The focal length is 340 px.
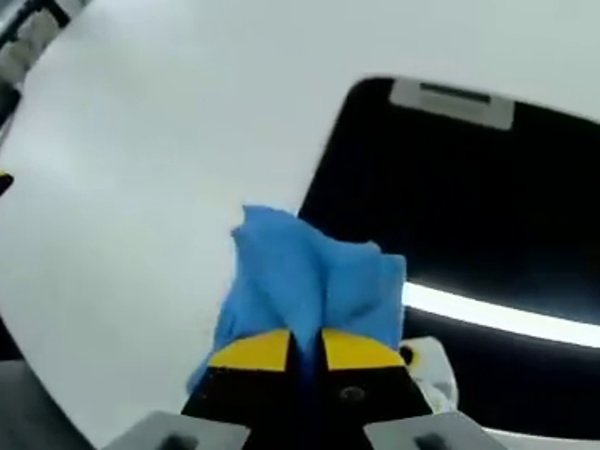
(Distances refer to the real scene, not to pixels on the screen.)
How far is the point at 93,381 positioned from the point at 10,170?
0.302 m

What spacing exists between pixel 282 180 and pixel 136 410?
15.0cm

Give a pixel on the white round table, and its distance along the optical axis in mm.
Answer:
(237, 45), 238 mm

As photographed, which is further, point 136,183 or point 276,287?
point 136,183

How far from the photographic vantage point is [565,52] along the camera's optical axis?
0.503 feet

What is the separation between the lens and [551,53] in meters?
0.156

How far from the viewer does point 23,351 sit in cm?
18.1

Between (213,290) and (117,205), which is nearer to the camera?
(213,290)

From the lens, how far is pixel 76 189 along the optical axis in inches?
8.98

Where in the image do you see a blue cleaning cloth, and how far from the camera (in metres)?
(311, 285), 0.118 metres

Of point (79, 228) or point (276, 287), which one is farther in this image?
point (79, 228)

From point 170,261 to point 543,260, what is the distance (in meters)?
0.185

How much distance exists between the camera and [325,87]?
0.194 metres

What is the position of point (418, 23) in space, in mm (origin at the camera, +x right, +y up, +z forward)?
(86, 139, 196)

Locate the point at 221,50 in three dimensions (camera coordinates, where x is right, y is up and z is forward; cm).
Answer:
(-6.4, 14.1, 24.2)

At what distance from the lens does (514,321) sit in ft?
0.374

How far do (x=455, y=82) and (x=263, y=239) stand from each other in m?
0.142

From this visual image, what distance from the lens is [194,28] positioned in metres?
0.274

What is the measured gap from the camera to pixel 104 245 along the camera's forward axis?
195 mm

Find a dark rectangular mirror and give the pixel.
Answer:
(528, 253)
